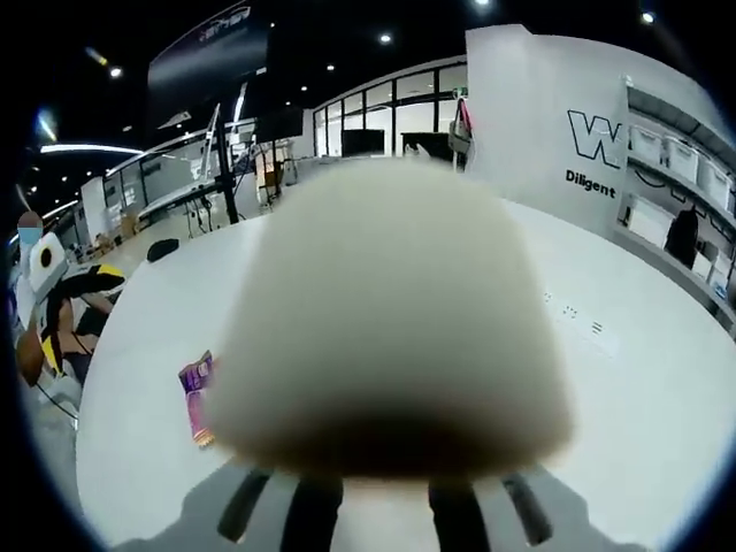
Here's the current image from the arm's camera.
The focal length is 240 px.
What's the camera's distance to the surface at (353, 145)? Answer: Maybe 230 cm.
Next, the distance between the surface at (390, 110) and the surface at (390, 82). Answer: Roughly 59 cm.
Looking at this photo, what's the depth of the surface at (334, 138)? Answer: I'd estimate 490 cm.
Distance of the surface at (559, 281) from the lens? Answer: The depth is 29 cm.
